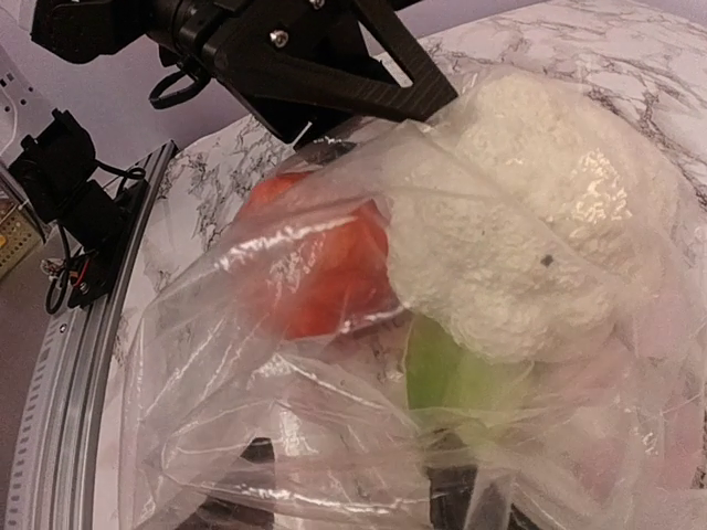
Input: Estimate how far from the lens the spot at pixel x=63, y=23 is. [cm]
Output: 15.4 centimetres
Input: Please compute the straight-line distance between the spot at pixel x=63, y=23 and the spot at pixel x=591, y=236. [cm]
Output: 28.2 centimetres
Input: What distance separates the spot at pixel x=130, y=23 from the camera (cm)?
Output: 17.3 centimetres
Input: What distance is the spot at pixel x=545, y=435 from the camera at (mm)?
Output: 113 millimetres
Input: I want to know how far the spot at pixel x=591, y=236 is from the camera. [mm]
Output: 92 millimetres
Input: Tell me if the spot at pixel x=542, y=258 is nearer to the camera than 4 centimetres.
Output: no
